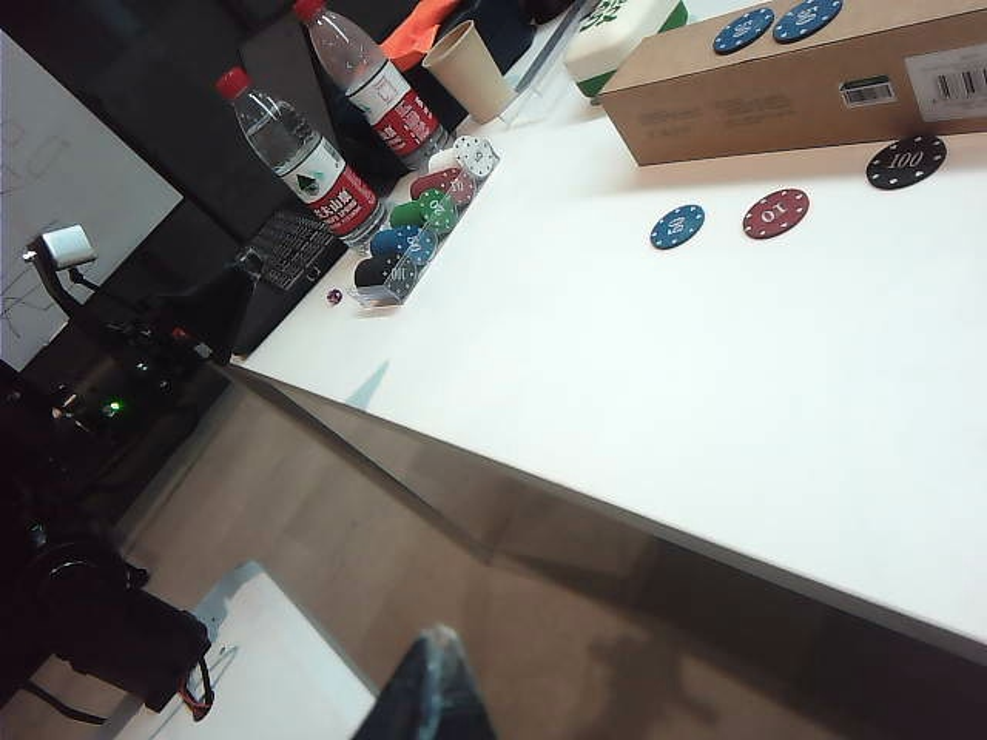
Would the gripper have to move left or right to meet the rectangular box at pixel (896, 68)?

right

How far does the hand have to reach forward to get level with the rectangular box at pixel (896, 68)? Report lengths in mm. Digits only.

328

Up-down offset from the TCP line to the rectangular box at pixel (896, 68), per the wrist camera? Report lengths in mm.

up by 24

